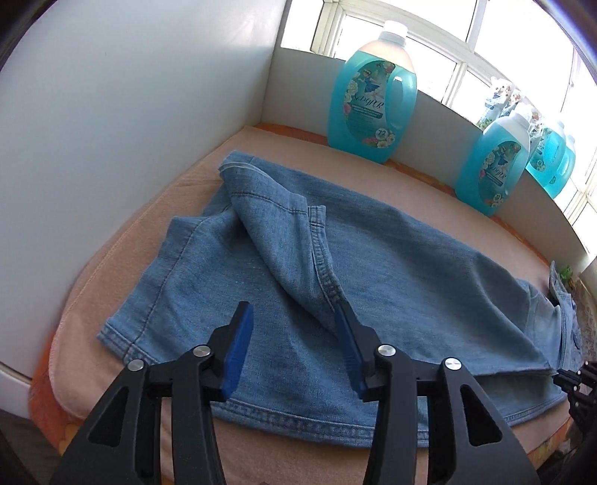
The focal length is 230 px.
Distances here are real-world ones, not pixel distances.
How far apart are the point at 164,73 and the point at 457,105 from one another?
1.224 m

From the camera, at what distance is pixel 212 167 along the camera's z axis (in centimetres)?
26.8

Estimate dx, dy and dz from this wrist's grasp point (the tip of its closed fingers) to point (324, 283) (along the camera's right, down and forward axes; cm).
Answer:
(2.3, -0.9, 3.3)

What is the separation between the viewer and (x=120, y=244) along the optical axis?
0.164 metres

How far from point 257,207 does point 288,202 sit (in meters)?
0.032

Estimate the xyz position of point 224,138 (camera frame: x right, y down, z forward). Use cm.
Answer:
(-12.4, -19.7, 36.9)

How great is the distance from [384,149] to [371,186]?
0.462 ft

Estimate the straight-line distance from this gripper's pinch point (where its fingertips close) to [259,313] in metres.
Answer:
0.025

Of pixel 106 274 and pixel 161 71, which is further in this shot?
pixel 161 71

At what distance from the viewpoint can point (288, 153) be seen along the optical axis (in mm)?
334

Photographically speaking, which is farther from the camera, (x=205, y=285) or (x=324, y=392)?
(x=205, y=285)

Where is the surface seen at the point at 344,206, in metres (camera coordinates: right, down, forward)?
(0.054, -0.044, 0.236)

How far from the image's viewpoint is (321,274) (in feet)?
0.555

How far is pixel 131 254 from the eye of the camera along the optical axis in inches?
6.40

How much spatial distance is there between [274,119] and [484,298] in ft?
1.670

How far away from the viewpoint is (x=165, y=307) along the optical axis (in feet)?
0.439

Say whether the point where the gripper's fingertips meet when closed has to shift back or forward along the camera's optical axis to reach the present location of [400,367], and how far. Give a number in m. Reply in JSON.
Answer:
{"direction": "back", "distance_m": 0.070}

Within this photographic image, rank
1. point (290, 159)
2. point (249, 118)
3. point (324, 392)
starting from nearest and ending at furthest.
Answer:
point (324, 392), point (290, 159), point (249, 118)

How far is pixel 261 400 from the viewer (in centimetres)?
10.0

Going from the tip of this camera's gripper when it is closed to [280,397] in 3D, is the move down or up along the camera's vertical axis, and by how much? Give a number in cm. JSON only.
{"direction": "down", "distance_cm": 4.4}

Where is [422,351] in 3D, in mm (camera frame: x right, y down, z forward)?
(100, 79, 143)

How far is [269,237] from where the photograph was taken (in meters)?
0.181

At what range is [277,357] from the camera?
0.120 metres

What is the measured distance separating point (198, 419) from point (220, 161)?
0.974ft

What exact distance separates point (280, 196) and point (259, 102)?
359 mm

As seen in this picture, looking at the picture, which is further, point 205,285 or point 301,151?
point 301,151

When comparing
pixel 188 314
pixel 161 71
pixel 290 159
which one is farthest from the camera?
pixel 290 159
